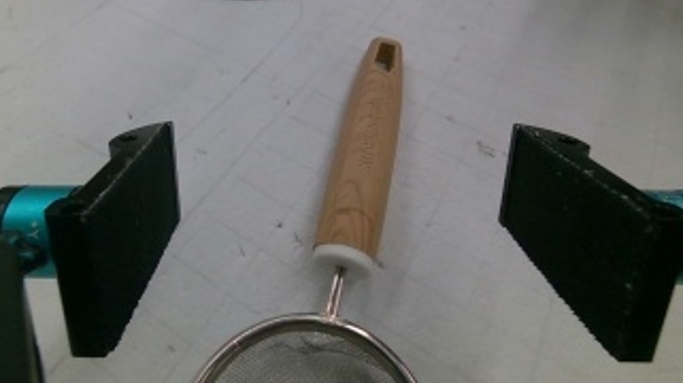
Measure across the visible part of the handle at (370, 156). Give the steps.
Actual span ≈ 2.2 cm
Endpoints: (337, 149), (393, 161)
Span in pixels = √((393 - 337)² + (161 - 149)²) = 57 px
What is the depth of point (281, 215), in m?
0.178
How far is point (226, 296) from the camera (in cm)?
15.7
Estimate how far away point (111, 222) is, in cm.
7.2
